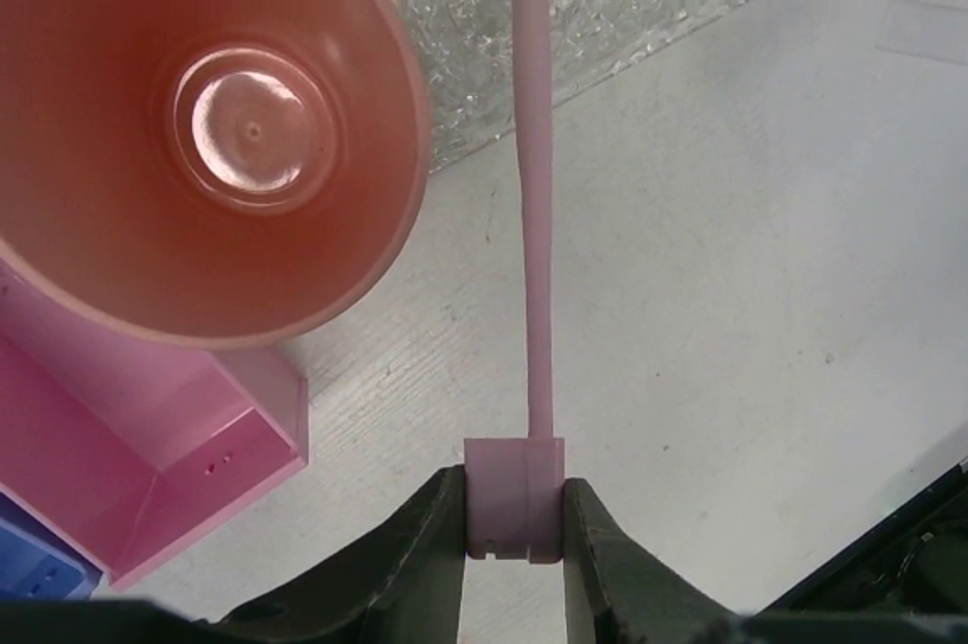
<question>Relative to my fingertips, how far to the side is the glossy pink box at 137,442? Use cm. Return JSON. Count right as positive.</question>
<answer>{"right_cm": -15.6}</answer>
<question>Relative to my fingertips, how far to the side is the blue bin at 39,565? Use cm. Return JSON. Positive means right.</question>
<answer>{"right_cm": -19.4}</answer>
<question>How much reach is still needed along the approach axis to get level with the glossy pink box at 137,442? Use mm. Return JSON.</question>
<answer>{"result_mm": 73}</answer>
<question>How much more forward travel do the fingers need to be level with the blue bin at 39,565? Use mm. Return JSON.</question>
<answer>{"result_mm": 34}</answer>
